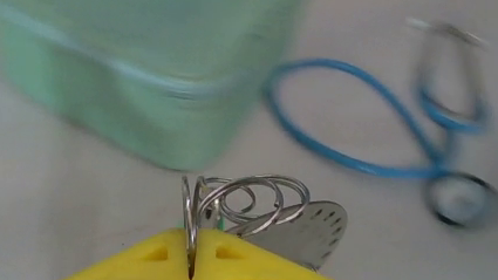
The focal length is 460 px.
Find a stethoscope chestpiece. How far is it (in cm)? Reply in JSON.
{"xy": [459, 198], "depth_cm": 35.6}
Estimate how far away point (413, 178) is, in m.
0.374
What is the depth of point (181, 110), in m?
0.310
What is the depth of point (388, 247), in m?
0.325
